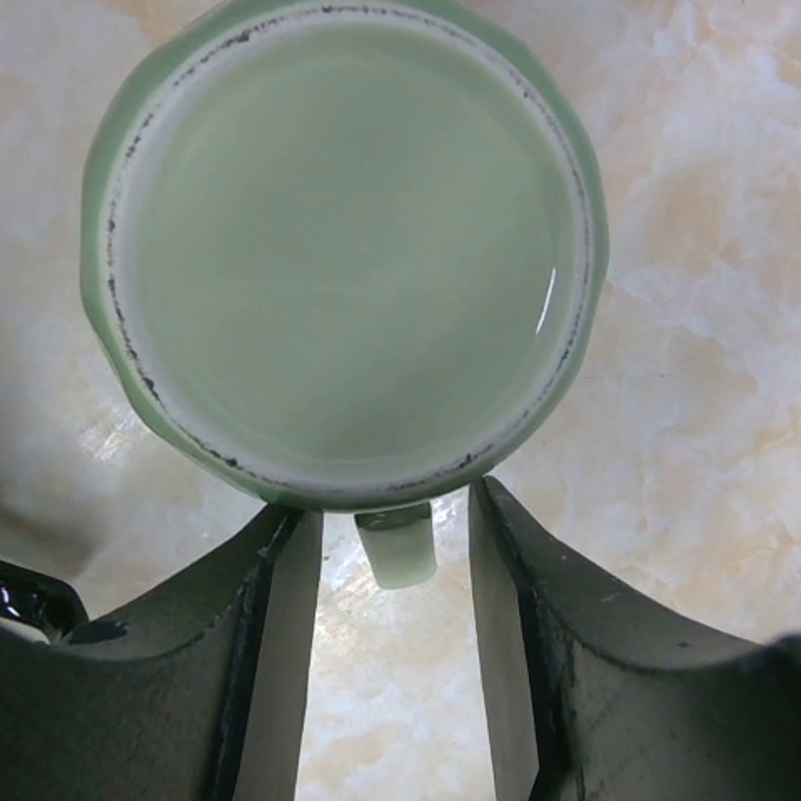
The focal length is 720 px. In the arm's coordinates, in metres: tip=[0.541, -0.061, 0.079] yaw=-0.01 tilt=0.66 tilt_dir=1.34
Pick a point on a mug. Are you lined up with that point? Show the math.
Mug: pixel (344, 221)
Spot straight below the gripper: (393, 494)
Error right in the picture ≈ -0.015 m
Error up in the picture ≈ 0.055 m
Picture right, in the arm's axes = (cos(yaw), sin(yaw)) = (cos(-0.01), sin(-0.01)) = (1.000, -0.010)
Picture up, in the arm's axes = (-sin(yaw), cos(yaw)) = (0.010, 1.000)
Move = error right · picture right + error up · picture up = -0.015 · (1.000, -0.010) + 0.055 · (0.010, 1.000) = (-0.014, 0.055) m
New position = tip + move = (0.541, -0.061) + (-0.014, 0.055) = (0.527, -0.006) m
Distance to move = √((-0.014)² + 0.055²) = 0.057 m
Lined up (within 0.02 m)? 0.057 ≥ 0.02, so no
